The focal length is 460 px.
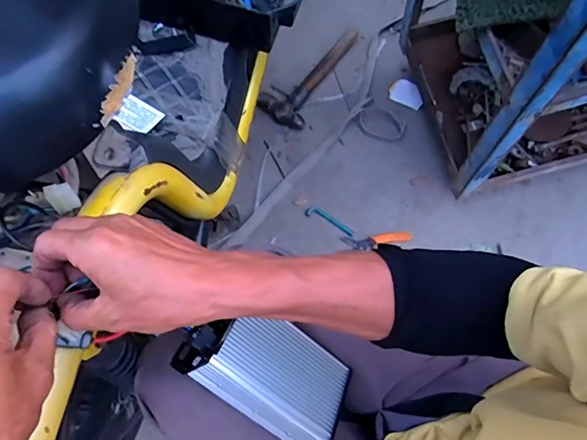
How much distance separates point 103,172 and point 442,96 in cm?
73.8

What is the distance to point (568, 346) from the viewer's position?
11.47 inches

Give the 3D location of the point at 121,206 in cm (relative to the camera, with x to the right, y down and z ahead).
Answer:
(-16.0, -1.1, 43.5)

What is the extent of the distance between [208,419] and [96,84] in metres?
0.325

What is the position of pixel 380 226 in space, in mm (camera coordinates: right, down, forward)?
(188, 17, 978)

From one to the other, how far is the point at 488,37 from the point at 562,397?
0.506m

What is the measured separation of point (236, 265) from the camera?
13.12 inches

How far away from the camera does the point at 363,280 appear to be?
0.338 metres

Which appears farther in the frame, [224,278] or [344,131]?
[344,131]

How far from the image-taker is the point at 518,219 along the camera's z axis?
98.5 centimetres

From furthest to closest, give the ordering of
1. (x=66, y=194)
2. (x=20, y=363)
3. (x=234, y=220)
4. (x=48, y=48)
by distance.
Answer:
(x=234, y=220)
(x=66, y=194)
(x=48, y=48)
(x=20, y=363)

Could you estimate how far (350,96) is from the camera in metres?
1.064

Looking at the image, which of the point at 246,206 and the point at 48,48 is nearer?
the point at 48,48

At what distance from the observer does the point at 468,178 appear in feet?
2.767

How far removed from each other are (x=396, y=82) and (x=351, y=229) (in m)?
0.368

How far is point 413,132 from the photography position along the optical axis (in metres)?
1.032

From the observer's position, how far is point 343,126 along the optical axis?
1.047m

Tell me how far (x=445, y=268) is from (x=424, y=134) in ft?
2.330

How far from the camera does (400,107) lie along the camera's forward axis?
1063 mm

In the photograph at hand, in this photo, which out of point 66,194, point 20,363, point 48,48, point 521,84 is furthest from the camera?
point 521,84

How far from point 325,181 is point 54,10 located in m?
0.731

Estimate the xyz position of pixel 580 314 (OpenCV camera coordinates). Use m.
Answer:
(0.185, 0.061, 0.287)

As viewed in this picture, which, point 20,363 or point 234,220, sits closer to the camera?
point 20,363
